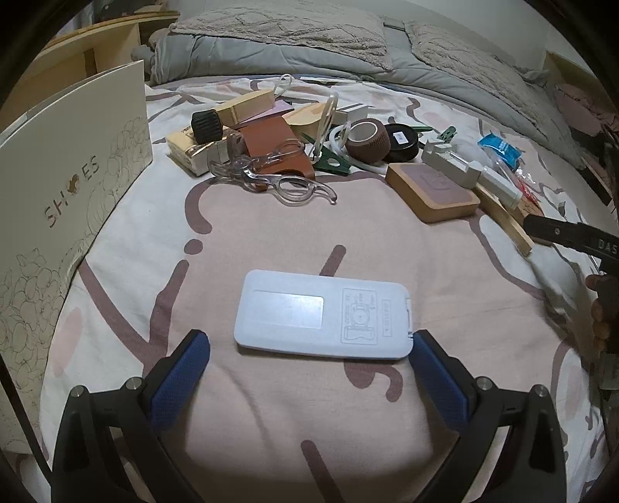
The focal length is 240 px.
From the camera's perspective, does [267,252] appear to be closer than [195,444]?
No

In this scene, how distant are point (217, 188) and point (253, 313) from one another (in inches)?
4.36

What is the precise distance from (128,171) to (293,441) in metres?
0.24

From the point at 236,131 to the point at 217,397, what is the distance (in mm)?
205

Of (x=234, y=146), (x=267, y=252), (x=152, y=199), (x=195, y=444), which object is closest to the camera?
(x=195, y=444)

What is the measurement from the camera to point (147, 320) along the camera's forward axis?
0.329ft

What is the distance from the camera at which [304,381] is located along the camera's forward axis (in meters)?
0.09

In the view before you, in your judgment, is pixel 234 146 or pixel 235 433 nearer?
pixel 235 433

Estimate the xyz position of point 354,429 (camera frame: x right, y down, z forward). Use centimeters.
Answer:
(1.9, 6.6, 7.8)

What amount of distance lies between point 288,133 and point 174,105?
0.26m

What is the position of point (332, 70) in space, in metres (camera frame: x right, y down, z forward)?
(0.070, -0.543, 0.498)

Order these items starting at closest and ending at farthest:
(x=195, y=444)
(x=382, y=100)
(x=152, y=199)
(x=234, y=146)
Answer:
(x=195, y=444)
(x=152, y=199)
(x=234, y=146)
(x=382, y=100)

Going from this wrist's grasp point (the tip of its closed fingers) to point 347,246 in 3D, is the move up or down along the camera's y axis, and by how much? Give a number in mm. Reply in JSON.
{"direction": "up", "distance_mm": 45}

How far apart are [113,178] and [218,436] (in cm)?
20.1

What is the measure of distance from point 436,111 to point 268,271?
40.5cm

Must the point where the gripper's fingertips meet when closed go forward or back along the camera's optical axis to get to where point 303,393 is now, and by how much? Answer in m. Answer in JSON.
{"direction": "back", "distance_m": 0.043}

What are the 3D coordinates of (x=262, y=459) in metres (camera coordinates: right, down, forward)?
(-0.017, 0.076, 0.069)

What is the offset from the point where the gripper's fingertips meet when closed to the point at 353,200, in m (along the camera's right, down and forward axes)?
(0.033, -0.081, 0.033)

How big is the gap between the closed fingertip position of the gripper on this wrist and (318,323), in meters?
0.03

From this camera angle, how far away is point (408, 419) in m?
0.08

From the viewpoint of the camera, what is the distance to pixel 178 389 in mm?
70

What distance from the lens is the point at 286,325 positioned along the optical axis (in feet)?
0.33

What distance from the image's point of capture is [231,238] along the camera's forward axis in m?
0.14

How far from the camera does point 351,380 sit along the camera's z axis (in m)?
0.09

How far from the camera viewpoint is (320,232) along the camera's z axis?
0.14 meters

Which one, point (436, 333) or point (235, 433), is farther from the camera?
point (436, 333)

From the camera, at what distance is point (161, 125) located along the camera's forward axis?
24.9 centimetres
